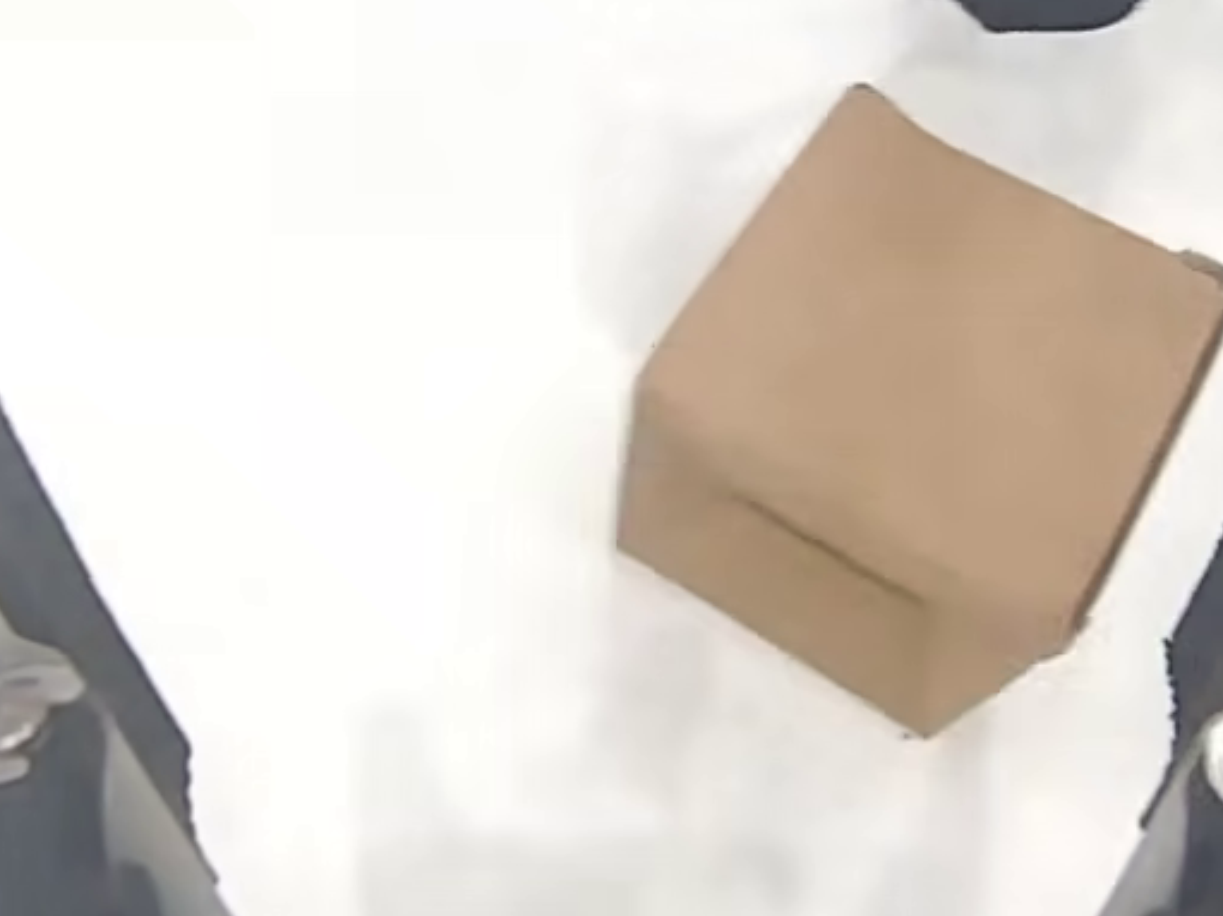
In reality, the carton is 8.4 centimetres wide.
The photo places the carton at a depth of 19.5 centimetres.
